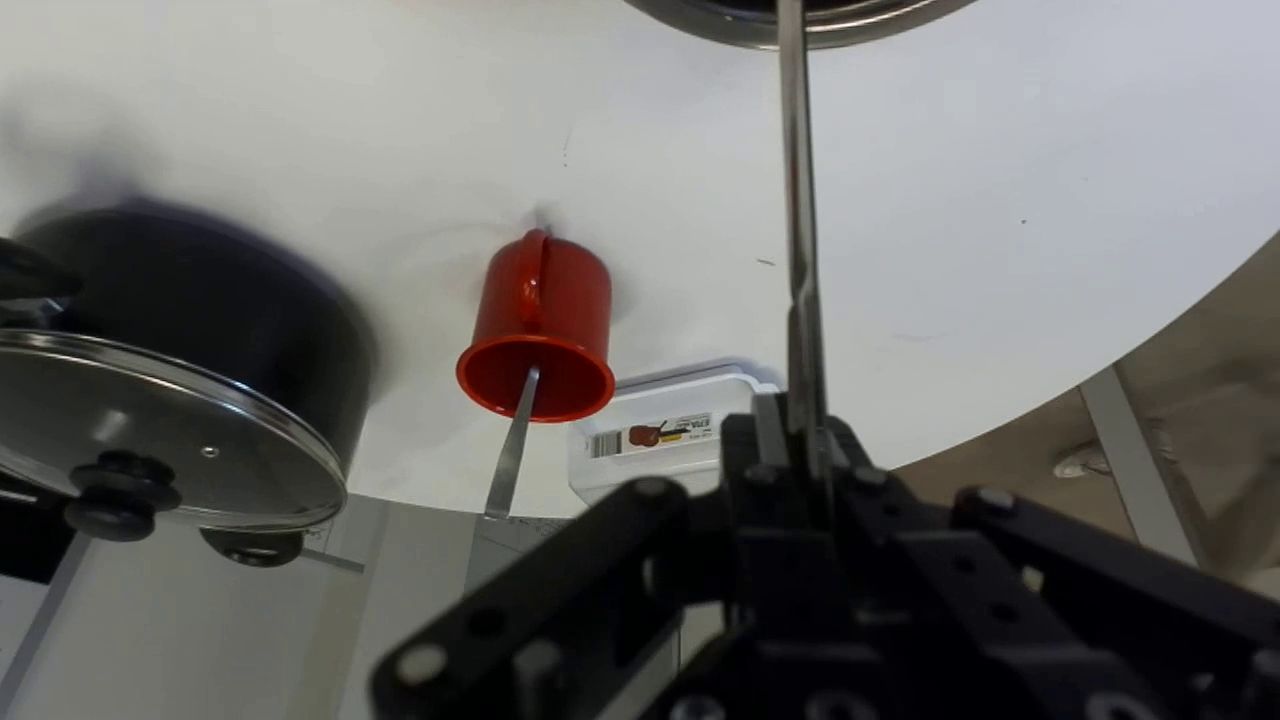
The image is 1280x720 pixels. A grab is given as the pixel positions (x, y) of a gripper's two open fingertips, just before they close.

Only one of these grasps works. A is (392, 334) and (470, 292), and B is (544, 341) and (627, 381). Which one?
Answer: B

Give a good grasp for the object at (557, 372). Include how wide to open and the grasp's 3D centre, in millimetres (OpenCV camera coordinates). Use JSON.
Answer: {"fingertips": [[439, 387], [567, 432]], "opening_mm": 85, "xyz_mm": [-81, 31, 448]}

